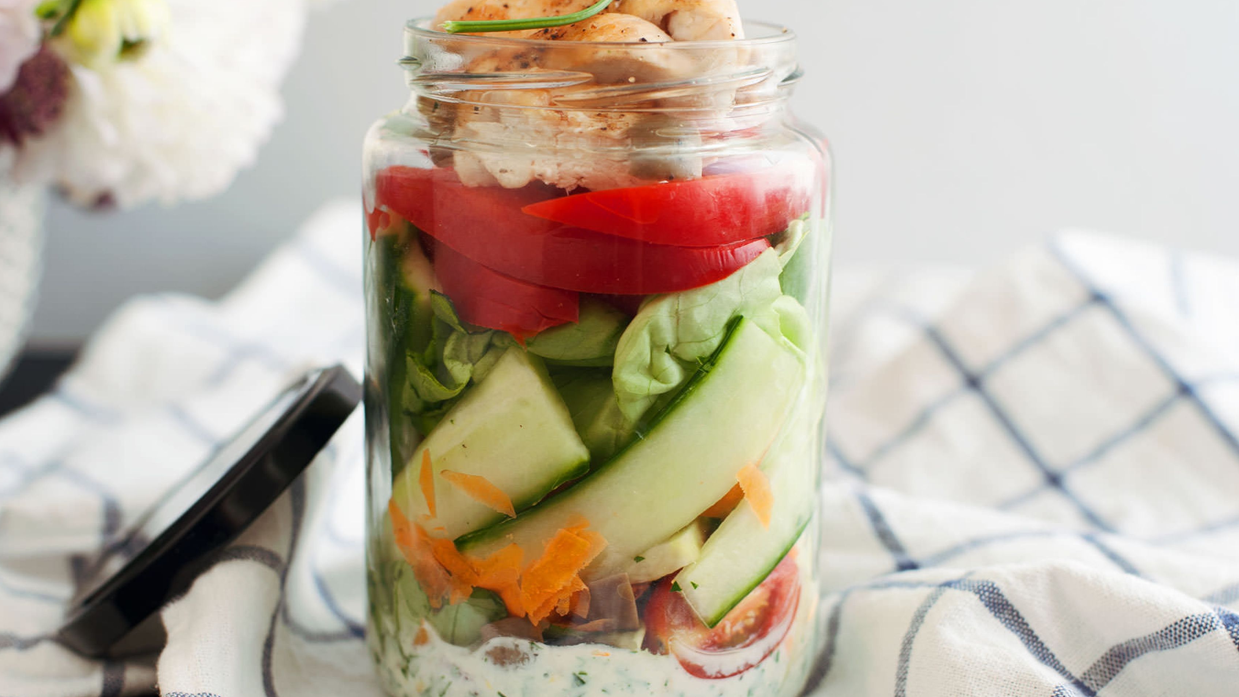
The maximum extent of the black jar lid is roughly 8.7 cm.
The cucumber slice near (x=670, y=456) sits 38.7 cm from the camera.
